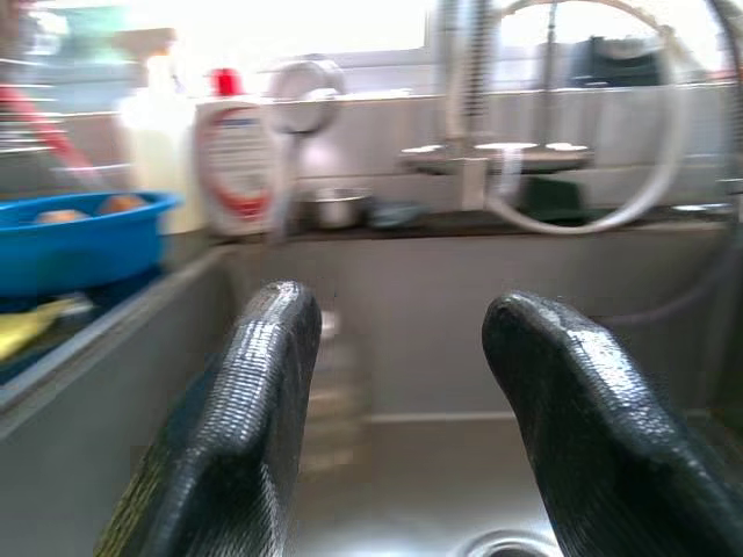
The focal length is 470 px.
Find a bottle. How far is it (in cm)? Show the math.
Position in the image: (236, 156)
Opposite edges: (225, 68), (245, 235)
Span in pixels = √((245 − 225)² + (235 − 68)²) = 168 px
Actual span ≈ 15.8 cm
Distance = focal length × actual span ÷ span in pixels = 470 × 15.8 ÷ 168 = 44.2 cm
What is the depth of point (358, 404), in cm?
46.2
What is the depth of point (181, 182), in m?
0.46
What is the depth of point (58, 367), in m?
0.23
